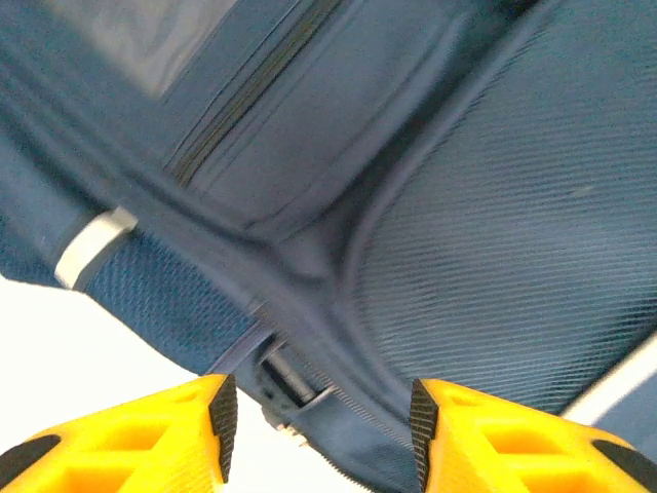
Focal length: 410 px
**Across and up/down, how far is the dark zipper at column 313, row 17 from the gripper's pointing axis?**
4mm left, 83mm up.

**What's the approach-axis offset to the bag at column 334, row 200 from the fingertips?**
About 70mm.

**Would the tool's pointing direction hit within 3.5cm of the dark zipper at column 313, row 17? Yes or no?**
No.

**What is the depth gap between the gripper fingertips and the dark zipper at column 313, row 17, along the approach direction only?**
About 94mm.

